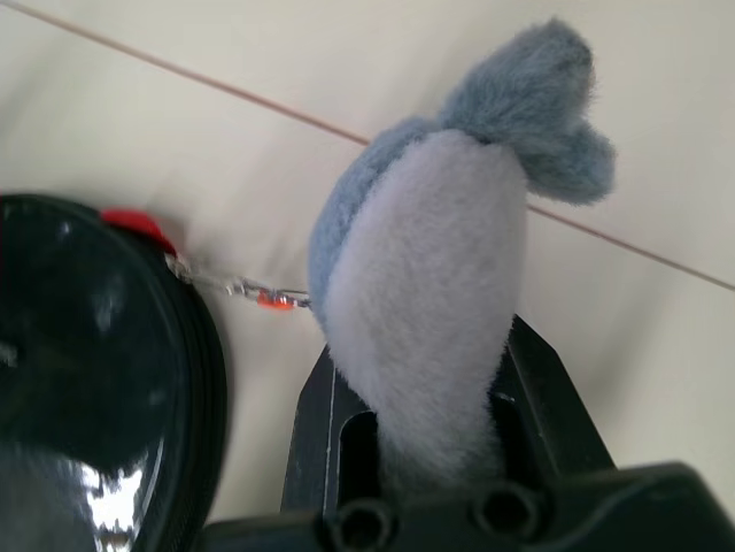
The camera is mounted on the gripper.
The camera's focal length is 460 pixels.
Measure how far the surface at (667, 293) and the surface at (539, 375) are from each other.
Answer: Roughly 0.110 m.
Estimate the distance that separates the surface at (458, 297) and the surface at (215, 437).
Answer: Roughly 0.103 m.
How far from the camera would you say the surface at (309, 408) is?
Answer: Roughly 0.067 m.
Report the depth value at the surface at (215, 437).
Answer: Roughly 0.133 m.
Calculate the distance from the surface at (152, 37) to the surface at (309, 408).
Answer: Roughly 0.181 m.
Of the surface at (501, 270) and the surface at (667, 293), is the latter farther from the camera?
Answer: Yes.
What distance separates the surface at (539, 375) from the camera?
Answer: Roughly 0.065 m.
